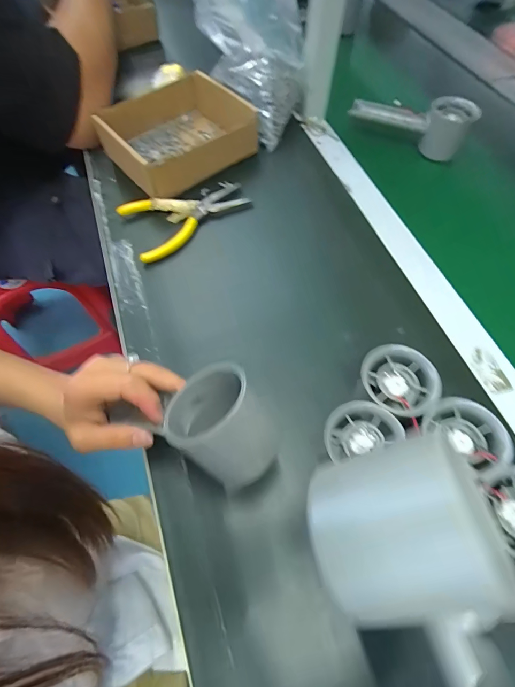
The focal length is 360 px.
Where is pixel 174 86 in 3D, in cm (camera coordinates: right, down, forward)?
(-11.1, -34.3, 47.9)

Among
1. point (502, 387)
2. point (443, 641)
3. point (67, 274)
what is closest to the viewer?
point (443, 641)

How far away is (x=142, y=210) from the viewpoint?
43.2 cm

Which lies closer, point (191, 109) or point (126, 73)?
point (191, 109)

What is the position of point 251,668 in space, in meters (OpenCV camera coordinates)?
(-0.006, 0.329, 0.366)

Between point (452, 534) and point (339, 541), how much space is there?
0.037m

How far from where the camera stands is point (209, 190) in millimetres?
448

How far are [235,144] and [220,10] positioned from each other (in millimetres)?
147

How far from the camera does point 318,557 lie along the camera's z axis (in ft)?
0.424

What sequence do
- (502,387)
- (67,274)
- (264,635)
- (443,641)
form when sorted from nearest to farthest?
(443,641)
(502,387)
(264,635)
(67,274)

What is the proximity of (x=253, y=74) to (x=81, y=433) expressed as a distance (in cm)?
45.7

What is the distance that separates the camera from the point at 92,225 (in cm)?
63.4

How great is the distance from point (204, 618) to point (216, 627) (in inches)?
0.66

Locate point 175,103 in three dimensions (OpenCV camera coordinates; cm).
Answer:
(-11.3, -32.9, 49.3)

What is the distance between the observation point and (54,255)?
2.232 ft

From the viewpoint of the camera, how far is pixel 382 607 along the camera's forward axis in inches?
4.61

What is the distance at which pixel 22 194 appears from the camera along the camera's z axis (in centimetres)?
59.5

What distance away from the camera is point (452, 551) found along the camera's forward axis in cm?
10.8

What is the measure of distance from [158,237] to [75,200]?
0.283 meters

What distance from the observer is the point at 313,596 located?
0.400 m

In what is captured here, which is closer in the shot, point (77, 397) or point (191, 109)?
point (77, 397)

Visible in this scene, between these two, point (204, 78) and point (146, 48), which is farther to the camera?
point (146, 48)

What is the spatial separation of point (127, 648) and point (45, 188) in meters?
0.628
